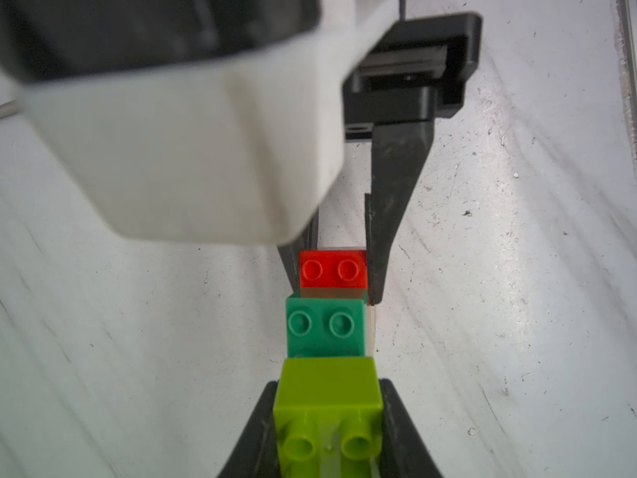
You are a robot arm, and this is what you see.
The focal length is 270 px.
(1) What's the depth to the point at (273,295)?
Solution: ~222 mm.
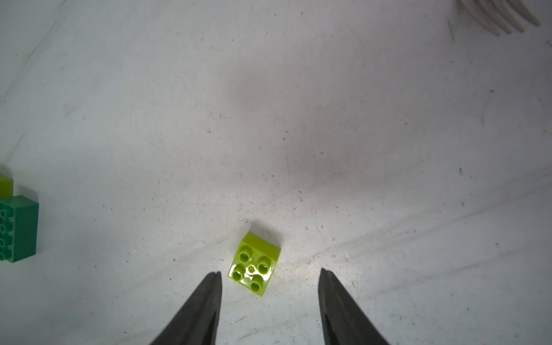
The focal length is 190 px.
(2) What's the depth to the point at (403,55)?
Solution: ~133 mm.
